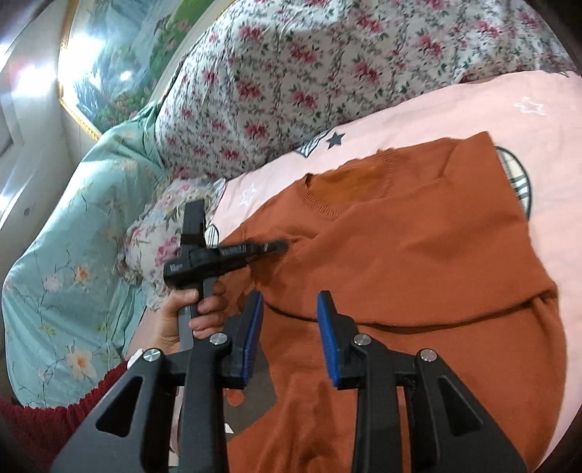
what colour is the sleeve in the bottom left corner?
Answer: The sleeve is dark red.
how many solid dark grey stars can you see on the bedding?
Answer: just one
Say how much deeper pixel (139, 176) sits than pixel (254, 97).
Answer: 8.0 inches
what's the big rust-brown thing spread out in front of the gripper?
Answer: It's a piece of clothing that looks like a top.
